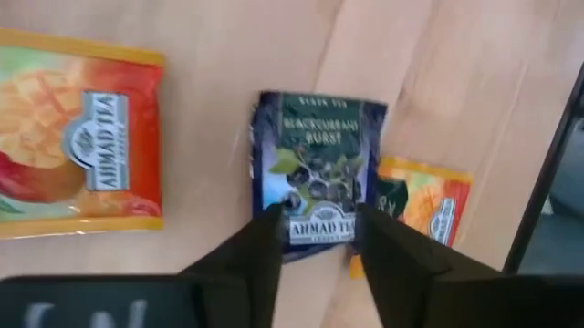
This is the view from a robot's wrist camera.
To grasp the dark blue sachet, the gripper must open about 0.056 m.
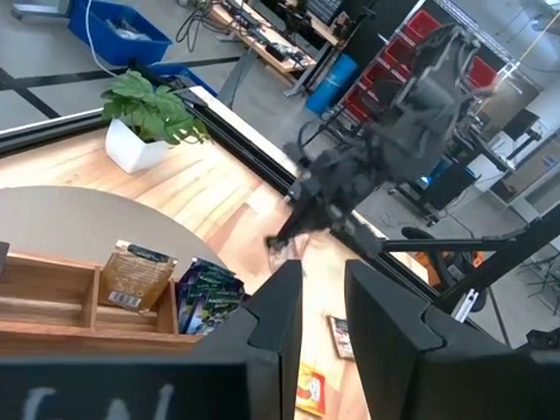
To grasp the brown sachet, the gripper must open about 0.065 m.
